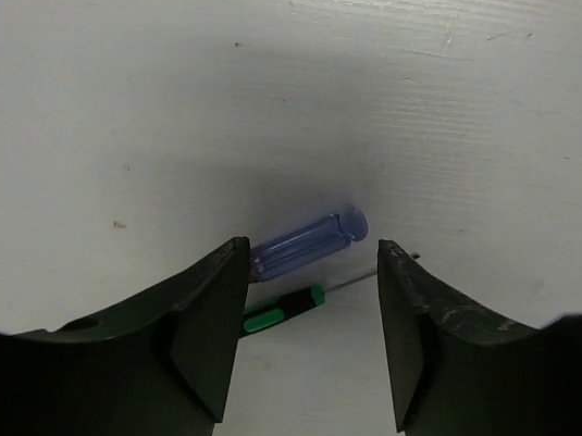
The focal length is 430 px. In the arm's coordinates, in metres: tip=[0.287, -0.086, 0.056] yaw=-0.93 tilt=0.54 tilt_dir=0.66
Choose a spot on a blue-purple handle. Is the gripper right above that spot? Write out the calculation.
Blue-purple handle: at (308, 244)
Spot straight below the gripper: (316, 204)
Gap right in the image ≈ -0.004 m
Gap up in the image ≈ -0.016 m
Image right, in the arm's axes = (cos(yaw), sin(yaw)) = (cos(-0.93), sin(-0.93)) = (0.598, -0.802)
Image up, in the arm's axes = (-sin(yaw), cos(yaw)) = (0.802, 0.598)
Move = gap right × image right + gap up × image up = -0.004 × (0.598, -0.802) + (-0.016) × (0.802, 0.598) = (-0.015, -0.006) m
Goal = tip + move = (0.287, -0.086) + (-0.015, -0.006) = (0.272, -0.092) m
Distance to move = √((-0.015)² + (-0.006)²) = 0.016 m
Lined up (within 0.02 m)? 0.016 < 0.02, so yes
